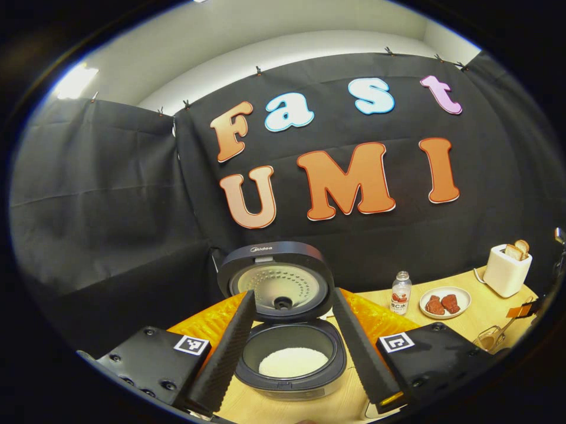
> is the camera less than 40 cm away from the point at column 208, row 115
no
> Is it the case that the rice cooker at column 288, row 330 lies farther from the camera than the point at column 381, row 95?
no
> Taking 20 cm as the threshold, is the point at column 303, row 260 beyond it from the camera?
yes
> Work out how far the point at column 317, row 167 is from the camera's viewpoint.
approx. 72.8 cm
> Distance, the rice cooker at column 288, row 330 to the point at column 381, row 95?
approx. 99.3 cm
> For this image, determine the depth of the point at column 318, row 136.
approx. 71.3 cm
